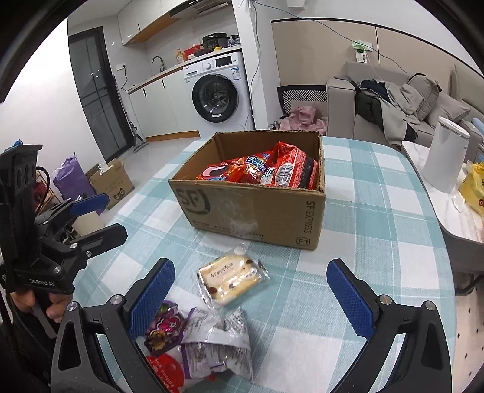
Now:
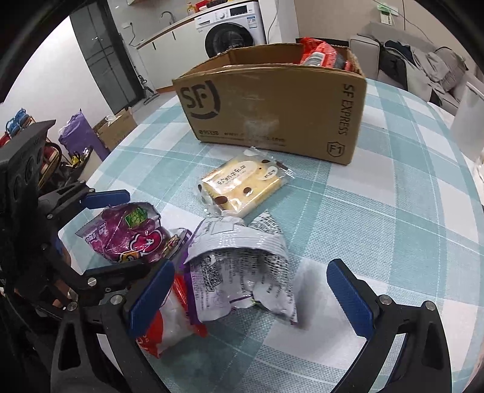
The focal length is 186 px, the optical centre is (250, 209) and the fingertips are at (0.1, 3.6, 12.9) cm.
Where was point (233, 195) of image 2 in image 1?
[222, 287]
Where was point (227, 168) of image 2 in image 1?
[218, 263]
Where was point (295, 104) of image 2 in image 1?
[269, 213]
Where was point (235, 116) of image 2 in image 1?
[222, 217]
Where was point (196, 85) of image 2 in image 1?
[189, 190]
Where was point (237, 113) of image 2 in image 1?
[224, 215]
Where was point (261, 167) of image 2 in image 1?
[245, 267]
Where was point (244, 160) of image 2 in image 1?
[233, 259]
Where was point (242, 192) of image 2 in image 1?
[228, 286]
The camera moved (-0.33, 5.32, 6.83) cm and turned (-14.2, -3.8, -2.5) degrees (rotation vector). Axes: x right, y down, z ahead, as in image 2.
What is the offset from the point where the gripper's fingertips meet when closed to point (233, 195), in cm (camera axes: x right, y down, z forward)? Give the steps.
Same point in image 1: (222, 287)
Lens distortion: too large to triangulate
Estimated depth: about 17.9 cm
Right of the camera = (x - centre x) * depth / focal length = (233 - 250) * 17.9 / 186 = -1.6 cm
Down from the camera = (y - centre y) * depth / focal length = (195 - 209) * 17.9 / 186 = -1.3 cm
From the fingertips = (right, down, depth) - fingertips = (-1.6, -1.3, 17.9) - (0.1, 3.6, 12.9) = (-1.7, -4.9, 5.0) cm
Is that point where the fingertips would close? no
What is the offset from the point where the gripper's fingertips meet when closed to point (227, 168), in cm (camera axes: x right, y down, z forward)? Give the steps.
Same point in image 1: (218, 263)
Lens distortion: small
Corrected for the turn = (218, 263) rotated by (14.2, 3.8, 2.5) degrees = (230, 214)
Disparity in y = 214 - 168 = 46 px
Pixels from centre = 214 - 209 = 5 px
Depth = (focal length * move down - pixels from centre * move ahead) / disparity = (186 * 5.32 - 5 * 6.83) / 46 = (989.52 - 34.15) / 46 = 955.37 / 46 = 20.8 cm
Right of the camera = (x - centre x) * depth / focal length = (227 - 250) * 20.8 / 186 = -2.6 cm
Down from the camera = (y - centre y) * depth / focal length = (168 - 209) * 20.8 / 186 = -4.6 cm
From the fingertips = (right, down, depth) - fingertips = (-2.6, -4.6, 20.8) - (0.1, 3.6, 12.9) = (-2.7, -8.2, 7.9) cm
Is that point where the fingertips would close? no
